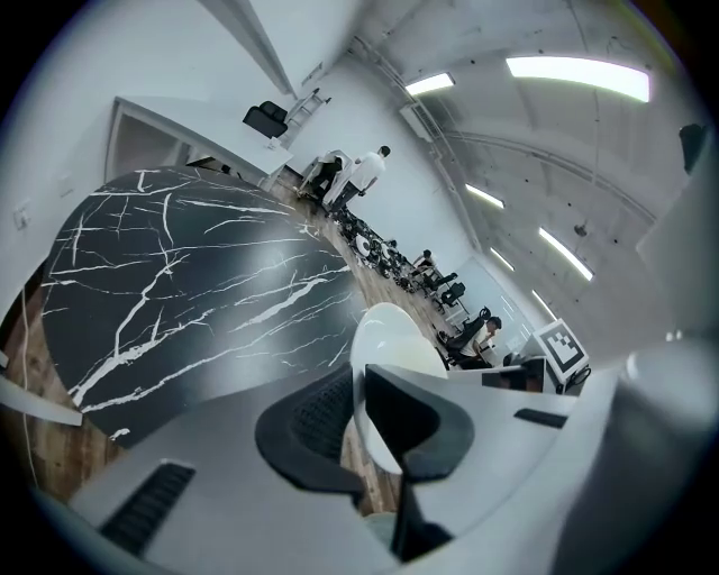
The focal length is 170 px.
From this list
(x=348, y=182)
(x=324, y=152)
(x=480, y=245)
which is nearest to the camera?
(x=348, y=182)

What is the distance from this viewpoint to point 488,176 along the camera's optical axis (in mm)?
3363

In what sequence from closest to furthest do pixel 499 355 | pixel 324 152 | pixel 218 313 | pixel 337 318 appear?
pixel 218 313, pixel 337 318, pixel 324 152, pixel 499 355

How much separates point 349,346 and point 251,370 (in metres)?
0.235

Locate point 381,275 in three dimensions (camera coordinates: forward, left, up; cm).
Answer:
(330.8, -46.7, 18.0)

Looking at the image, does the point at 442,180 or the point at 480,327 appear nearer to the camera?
the point at 480,327

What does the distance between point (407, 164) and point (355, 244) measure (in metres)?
2.893

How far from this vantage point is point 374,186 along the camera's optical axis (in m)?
4.131

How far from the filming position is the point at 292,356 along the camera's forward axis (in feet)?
0.908

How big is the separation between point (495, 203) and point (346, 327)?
14.794 feet

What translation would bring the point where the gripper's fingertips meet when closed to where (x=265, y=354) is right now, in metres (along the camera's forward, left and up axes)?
(0.134, 0.157, -0.060)

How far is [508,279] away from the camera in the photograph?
5.130m

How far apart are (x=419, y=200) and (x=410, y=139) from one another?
176.0 centimetres

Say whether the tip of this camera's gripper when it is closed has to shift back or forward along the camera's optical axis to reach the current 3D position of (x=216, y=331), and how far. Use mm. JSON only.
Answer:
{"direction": "forward", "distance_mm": 95}

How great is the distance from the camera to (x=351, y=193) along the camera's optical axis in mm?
2973

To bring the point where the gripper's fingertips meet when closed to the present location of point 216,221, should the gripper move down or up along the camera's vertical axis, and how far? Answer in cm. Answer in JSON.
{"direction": "up", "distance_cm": 20.3}

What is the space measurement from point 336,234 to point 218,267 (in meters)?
2.849

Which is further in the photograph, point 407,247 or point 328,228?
point 407,247

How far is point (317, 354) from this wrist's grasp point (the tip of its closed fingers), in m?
0.241

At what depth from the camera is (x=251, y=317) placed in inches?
10.42

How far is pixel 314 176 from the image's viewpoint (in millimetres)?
2576

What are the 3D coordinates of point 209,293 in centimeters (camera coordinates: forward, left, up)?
(22.9, 24.6, -1.5)

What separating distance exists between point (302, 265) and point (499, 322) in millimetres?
2940

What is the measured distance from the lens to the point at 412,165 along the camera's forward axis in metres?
3.876

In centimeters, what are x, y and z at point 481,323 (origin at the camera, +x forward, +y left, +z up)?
(206.4, -175.6, -55.9)

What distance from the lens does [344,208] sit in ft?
13.328
